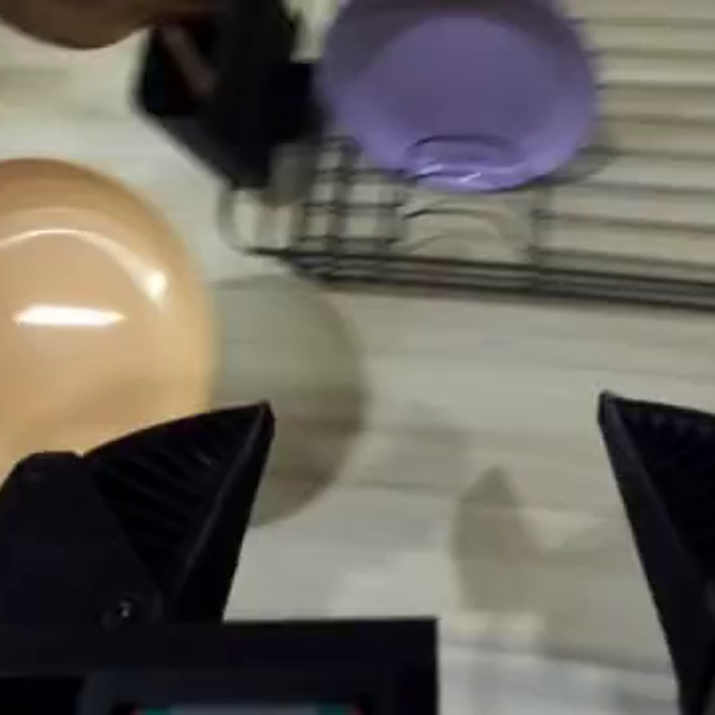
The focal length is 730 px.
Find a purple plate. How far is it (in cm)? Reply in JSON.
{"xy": [459, 90], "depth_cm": 47.5}
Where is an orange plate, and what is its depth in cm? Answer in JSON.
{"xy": [44, 356], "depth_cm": 36.3}
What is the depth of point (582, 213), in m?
0.517
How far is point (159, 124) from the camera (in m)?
0.437
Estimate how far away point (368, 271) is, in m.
0.528
